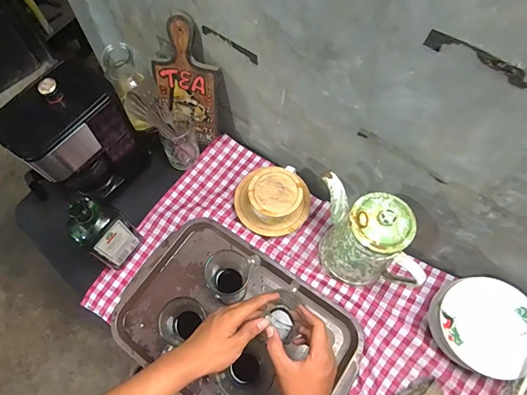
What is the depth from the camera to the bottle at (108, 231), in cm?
66.5
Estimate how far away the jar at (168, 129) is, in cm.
74.7
